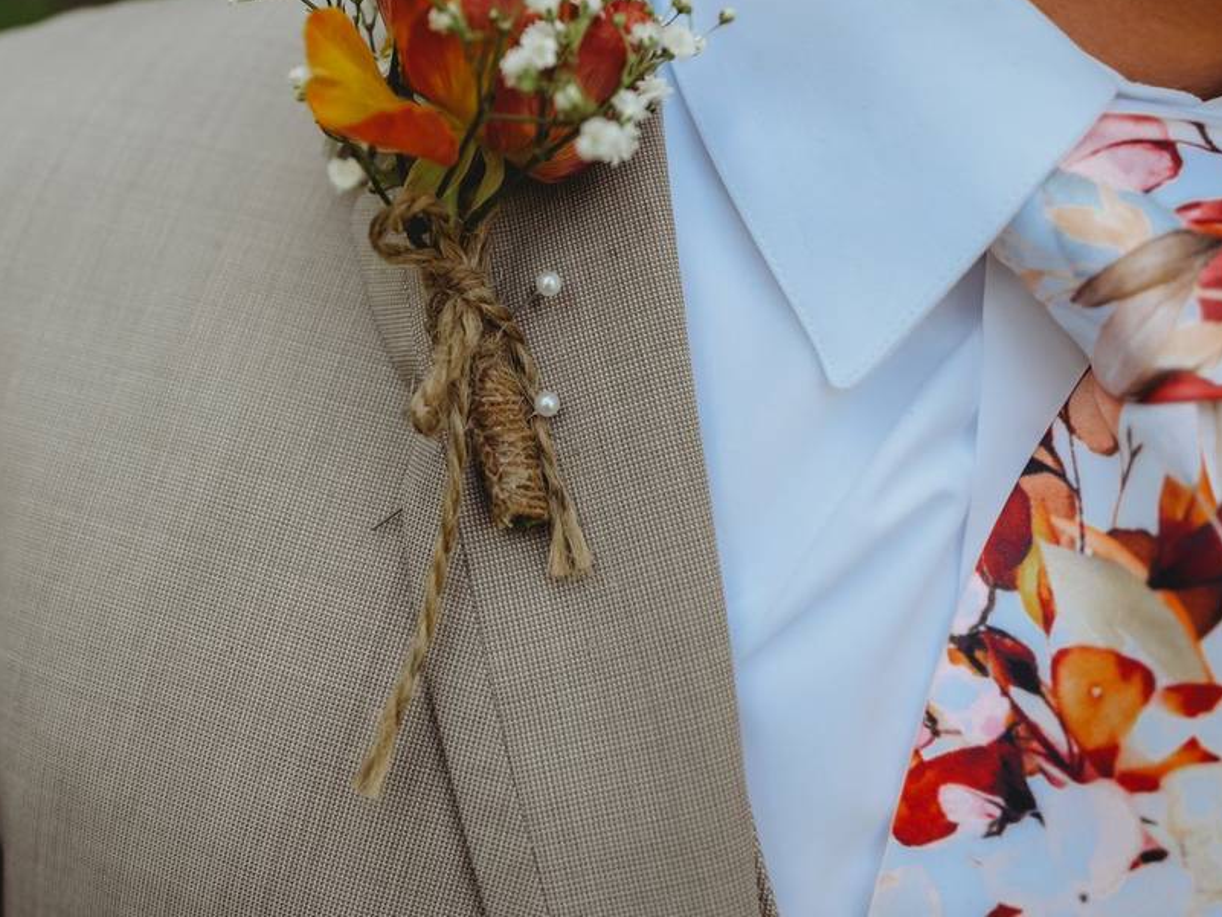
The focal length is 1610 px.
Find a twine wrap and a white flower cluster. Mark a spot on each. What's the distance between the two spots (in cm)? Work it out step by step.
Twine wrap: at (466, 414), depth ≈ 38.5 cm
White flower cluster: at (623, 125), depth ≈ 36.5 cm
Difference in the image plane ≈ 7.5 cm
Depth difference = 38.5 - 36.5 = 2.0 cm
Total distance = sqrt(difference in the image plane^2 + depth difference^2) = sqrt(7.5^2 + 2.0^2) = 7.8 cm
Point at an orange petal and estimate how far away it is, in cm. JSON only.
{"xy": [366, 95], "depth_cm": 35.8}
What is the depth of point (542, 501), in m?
0.403
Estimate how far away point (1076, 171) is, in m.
0.426
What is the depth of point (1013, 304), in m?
0.448
